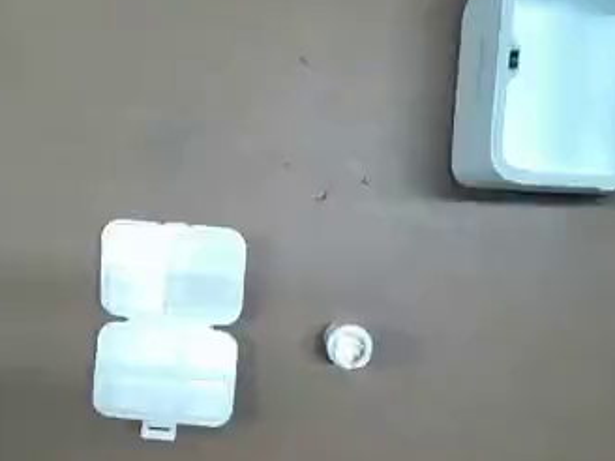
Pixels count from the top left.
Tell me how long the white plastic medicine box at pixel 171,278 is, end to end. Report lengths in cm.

Around 16.4 cm, longest side.

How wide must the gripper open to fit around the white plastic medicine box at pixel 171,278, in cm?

I'd estimate 9.7 cm.

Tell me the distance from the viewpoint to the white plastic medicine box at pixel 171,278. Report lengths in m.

The camera is 0.556 m from the white plastic medicine box at pixel 171,278.

